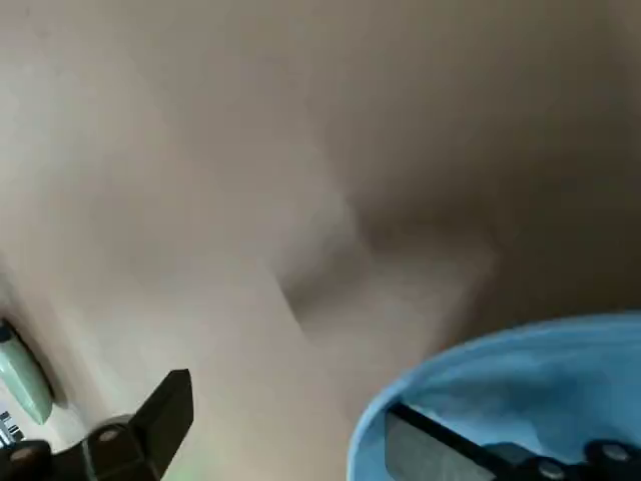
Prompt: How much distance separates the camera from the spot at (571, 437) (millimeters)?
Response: 110

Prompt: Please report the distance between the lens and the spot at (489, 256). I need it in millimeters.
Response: 101

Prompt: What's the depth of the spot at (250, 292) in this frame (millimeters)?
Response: 169

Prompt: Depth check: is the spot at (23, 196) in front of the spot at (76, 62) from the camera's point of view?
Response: no

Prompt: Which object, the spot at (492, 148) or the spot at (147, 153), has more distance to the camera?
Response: spot at (147, 153)

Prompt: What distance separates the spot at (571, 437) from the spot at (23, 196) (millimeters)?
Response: 377

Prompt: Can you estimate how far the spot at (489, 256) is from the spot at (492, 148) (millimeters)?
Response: 28

